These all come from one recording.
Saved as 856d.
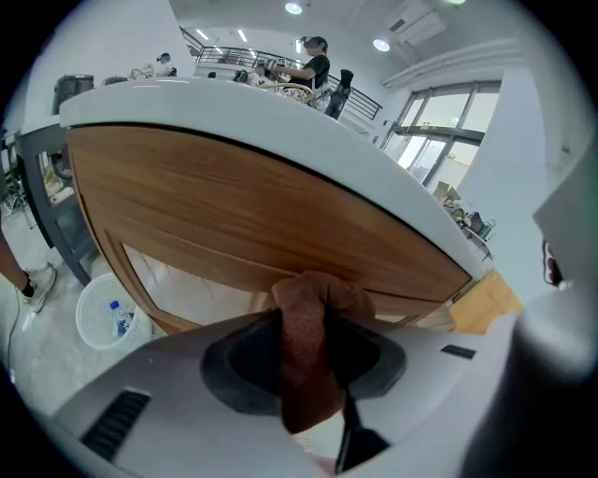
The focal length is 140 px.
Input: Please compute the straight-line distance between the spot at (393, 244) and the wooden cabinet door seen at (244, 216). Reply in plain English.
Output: The distance is about 100 millimeters.
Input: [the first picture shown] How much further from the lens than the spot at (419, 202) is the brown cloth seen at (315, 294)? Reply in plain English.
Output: Approximately 26 millimeters.
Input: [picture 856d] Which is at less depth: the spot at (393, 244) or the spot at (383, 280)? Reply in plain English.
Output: Looks like the spot at (393, 244).
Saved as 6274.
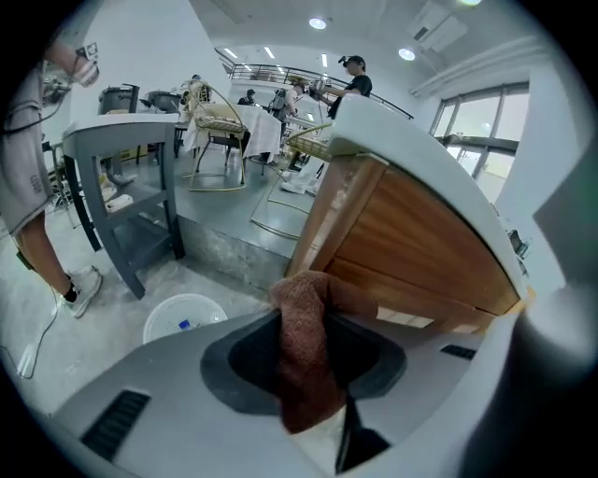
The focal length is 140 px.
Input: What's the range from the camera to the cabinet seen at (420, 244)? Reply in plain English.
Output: About 86 millimeters from the camera.
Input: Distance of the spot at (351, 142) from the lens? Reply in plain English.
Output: 65 millimeters, roughly.
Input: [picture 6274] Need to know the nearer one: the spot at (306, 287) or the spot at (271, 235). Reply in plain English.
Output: That would be the spot at (306, 287).
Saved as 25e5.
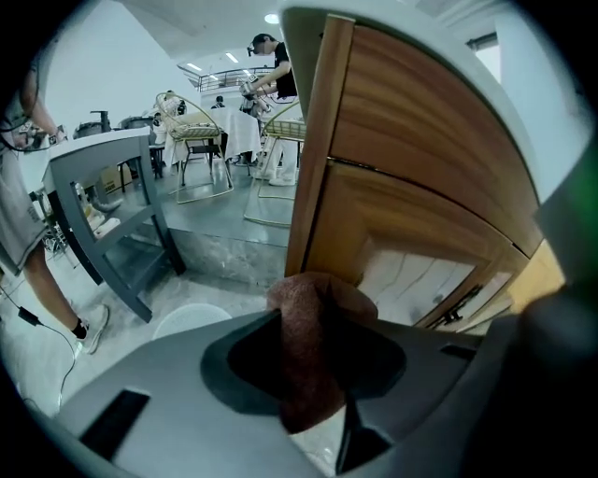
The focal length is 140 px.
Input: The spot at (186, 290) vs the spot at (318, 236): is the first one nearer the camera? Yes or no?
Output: No
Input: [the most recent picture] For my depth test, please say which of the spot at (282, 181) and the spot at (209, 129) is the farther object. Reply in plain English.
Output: The farther one is the spot at (282, 181).
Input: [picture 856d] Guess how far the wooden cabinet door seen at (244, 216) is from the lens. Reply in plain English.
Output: It's roughly 75 millimeters from the lens.
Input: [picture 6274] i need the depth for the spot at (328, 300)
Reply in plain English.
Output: The spot at (328, 300) sits about 95 millimeters away.
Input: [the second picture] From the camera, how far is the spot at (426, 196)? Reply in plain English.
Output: Close to 68 millimeters.
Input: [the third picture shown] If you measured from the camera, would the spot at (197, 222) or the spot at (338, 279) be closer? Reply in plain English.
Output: Should be the spot at (338, 279).
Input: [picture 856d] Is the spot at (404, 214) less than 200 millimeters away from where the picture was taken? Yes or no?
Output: Yes
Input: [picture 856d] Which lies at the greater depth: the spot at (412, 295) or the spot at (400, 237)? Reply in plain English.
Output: The spot at (412, 295) lies farther out.
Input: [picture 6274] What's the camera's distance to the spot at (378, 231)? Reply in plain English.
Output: Depth: 87 millimeters.
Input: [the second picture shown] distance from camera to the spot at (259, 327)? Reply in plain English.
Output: Approximately 67 millimeters.
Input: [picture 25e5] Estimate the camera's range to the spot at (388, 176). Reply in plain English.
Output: That's 62 millimeters.
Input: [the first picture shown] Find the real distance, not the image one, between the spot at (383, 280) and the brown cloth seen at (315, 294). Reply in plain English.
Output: It's about 70 millimeters.
